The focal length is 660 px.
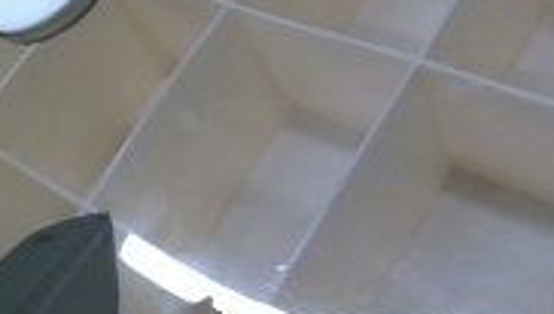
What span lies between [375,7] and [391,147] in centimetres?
8.4

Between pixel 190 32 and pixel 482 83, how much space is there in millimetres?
98

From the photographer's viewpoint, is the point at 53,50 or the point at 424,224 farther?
the point at 53,50

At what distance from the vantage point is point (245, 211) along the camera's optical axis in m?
0.198

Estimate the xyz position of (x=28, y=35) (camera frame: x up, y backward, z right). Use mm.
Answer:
(26, -151, -54)

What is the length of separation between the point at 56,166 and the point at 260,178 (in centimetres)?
6.5

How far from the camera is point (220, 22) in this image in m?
0.172

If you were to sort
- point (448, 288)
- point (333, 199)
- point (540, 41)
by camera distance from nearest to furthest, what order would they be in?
point (333, 199)
point (448, 288)
point (540, 41)

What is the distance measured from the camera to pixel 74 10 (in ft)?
0.489

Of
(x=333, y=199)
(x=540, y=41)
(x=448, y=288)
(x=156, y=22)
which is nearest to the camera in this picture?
(x=333, y=199)

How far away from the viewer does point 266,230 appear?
193mm

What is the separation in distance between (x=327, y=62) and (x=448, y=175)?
45 millimetres

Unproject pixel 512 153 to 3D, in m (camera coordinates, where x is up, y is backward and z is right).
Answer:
(0.001, -0.152, 0.055)

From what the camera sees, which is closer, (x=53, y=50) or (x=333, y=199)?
(x=333, y=199)

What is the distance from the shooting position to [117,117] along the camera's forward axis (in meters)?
0.225

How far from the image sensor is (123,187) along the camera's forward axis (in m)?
0.165

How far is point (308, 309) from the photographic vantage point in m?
0.141

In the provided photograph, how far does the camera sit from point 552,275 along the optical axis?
0.511 feet

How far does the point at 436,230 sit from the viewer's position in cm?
17.2

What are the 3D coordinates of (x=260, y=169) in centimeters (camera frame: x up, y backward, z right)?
(-0.4, -20.3, -0.5)

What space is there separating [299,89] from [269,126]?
1.6cm

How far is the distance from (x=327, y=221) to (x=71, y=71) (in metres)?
0.110
